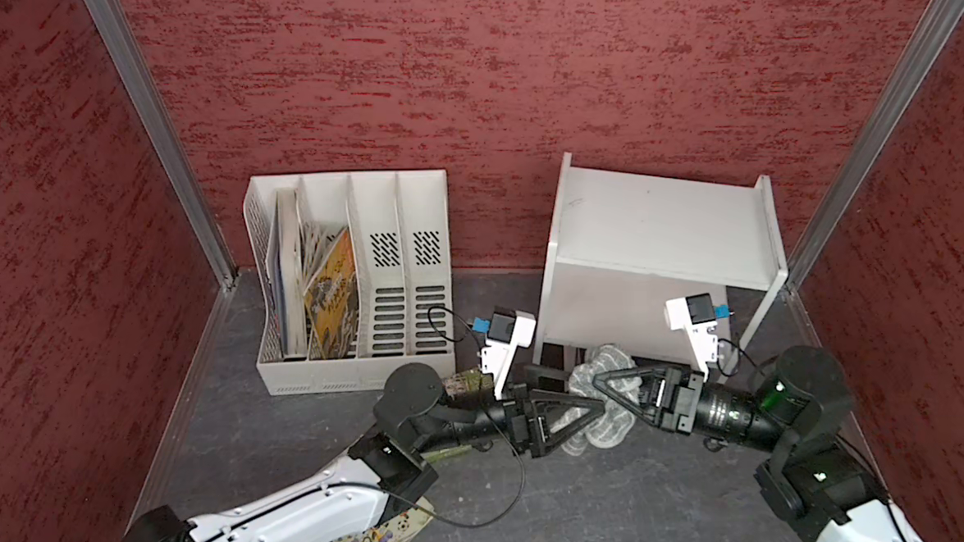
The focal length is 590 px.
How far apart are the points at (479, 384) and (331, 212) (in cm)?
55.6
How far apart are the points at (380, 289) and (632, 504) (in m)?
0.625
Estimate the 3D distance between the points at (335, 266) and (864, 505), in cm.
77.4
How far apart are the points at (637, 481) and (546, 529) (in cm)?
16.9
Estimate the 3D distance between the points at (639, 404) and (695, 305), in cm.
11.9
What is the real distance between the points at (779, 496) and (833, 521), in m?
0.046
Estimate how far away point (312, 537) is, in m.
0.522
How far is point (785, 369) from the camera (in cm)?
53.0
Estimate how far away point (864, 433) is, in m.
1.058
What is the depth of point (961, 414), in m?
0.834
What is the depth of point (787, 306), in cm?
122.0
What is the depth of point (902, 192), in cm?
96.8
